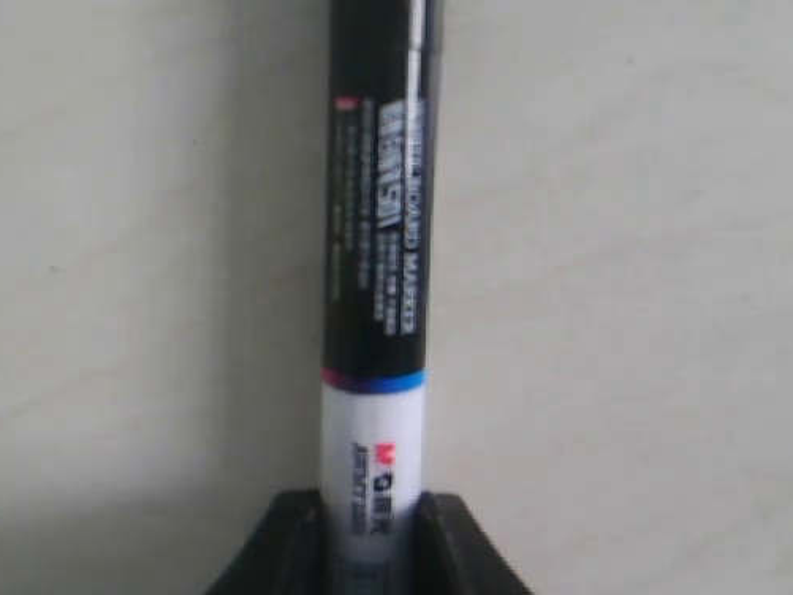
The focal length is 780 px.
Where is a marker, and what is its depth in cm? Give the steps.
Location: (374, 317)
Endpoints: (323, 378), (424, 380)
Size in pixels = sqrt((424 - 323)^2 + (380 - 378)^2) = 101 px
Real size: about 1.3 cm
Distance = focal length * real size / size in pixels = 780 * 1.3 / 101 = 10.0 cm
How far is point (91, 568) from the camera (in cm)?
13.5
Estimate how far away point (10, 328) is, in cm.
12.2
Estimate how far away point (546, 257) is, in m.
0.119
